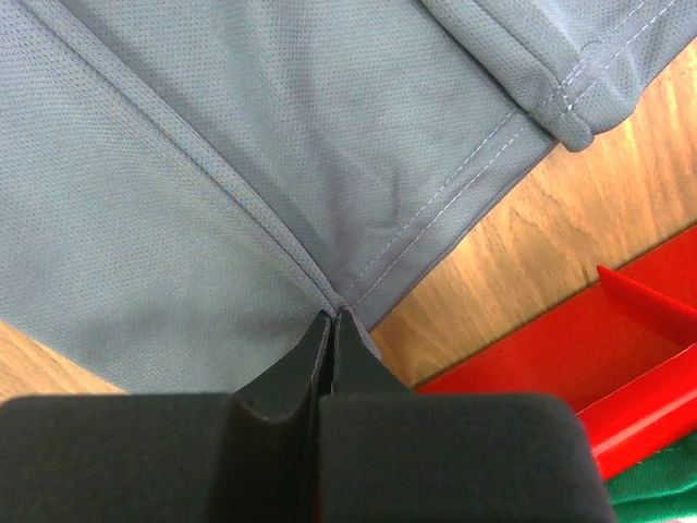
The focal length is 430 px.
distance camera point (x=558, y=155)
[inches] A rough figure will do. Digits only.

6

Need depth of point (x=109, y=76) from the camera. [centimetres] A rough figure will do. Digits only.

13

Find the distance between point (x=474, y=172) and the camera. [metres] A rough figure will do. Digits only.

0.16

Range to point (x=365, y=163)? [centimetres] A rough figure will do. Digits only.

16

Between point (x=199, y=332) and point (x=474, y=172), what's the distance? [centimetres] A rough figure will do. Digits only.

12

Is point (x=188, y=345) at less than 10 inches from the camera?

Yes

